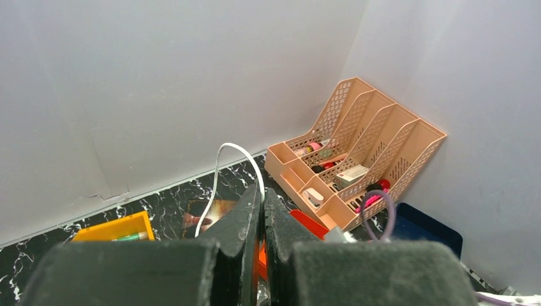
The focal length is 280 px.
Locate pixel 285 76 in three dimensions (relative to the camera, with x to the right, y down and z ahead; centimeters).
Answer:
(6.0, -23.7, 83.1)

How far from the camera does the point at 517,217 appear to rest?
65.2cm

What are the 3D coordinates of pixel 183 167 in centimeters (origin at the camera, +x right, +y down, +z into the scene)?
(-24.6, 3.7, 82.7)

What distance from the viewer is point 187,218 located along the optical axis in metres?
0.73

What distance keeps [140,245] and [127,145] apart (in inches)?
28.42

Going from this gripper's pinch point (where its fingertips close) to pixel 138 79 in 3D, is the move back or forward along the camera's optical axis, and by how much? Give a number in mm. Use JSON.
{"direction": "forward", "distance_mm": 443}

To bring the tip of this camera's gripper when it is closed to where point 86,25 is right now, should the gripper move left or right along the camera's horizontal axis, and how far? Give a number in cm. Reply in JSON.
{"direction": "left", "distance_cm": 31.4}

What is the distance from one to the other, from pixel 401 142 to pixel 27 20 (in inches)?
34.64

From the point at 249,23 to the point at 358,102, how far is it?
0.41 metres

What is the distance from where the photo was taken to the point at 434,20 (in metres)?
0.67

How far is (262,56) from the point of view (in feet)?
2.42

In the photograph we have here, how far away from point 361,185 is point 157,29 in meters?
0.69

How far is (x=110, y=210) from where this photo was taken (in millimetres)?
726

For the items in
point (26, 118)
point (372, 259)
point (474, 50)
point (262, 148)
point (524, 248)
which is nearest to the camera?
point (372, 259)

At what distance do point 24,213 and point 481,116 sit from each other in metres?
1.09

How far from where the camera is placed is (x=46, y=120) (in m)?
0.54

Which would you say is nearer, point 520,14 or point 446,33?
point 520,14

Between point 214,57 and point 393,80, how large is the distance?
51.7cm

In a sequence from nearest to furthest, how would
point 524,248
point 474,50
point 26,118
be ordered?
point 26,118 < point 474,50 < point 524,248

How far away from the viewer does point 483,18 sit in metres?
0.59

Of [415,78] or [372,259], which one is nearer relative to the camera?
[372,259]

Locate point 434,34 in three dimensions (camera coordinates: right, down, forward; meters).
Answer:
(0.419, -0.300, 0.677)

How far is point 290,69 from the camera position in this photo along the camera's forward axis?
825 mm

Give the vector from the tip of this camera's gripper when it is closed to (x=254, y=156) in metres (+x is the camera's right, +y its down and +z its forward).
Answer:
(-0.034, -0.015, 0.805)

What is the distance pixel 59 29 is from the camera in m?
0.46

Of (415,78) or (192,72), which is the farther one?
(415,78)

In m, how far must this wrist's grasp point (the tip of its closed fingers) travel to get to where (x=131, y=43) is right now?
0.53
